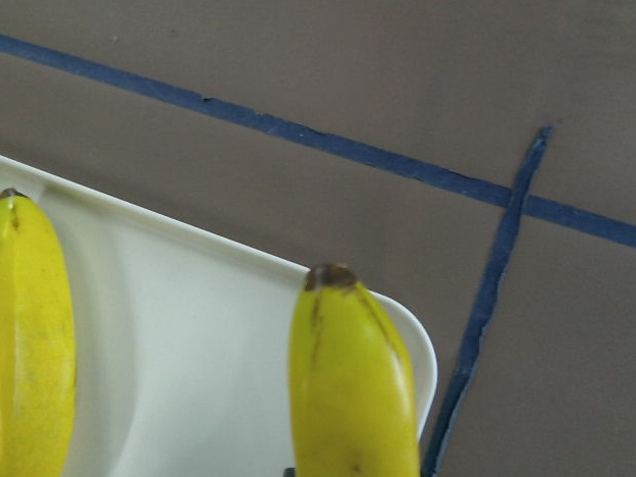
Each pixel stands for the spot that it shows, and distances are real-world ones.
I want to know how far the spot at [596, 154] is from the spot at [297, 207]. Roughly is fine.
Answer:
144 millimeters.
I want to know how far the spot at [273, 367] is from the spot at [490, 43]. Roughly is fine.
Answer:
192 millimeters.
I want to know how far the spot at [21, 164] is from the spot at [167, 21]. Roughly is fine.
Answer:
111 millimeters.
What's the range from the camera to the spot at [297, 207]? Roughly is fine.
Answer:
240 millimeters.
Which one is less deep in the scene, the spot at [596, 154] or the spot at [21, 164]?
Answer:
The spot at [596, 154].
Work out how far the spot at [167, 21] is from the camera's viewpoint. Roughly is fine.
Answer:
262 millimeters.
